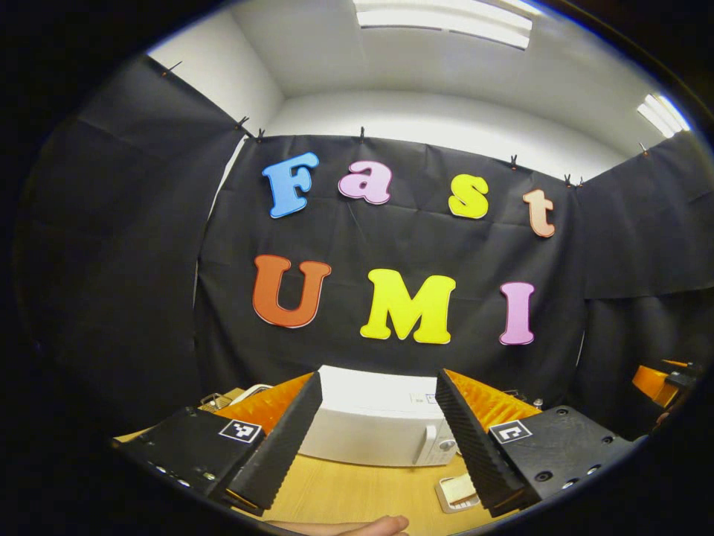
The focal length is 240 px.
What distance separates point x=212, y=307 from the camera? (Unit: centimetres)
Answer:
87.6 cm
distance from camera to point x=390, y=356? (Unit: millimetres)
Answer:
814 mm
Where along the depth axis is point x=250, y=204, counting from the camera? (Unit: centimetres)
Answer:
95.9 cm
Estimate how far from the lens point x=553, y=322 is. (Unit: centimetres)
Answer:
75.1 cm
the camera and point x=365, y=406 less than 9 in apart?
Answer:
no
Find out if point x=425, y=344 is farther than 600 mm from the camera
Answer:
yes
